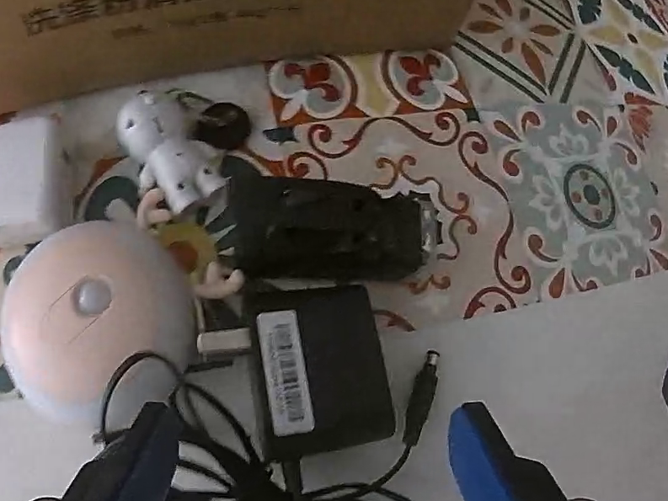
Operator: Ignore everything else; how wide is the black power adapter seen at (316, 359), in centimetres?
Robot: About 4.1 cm
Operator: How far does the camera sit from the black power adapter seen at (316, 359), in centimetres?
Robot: About 15.5 cm
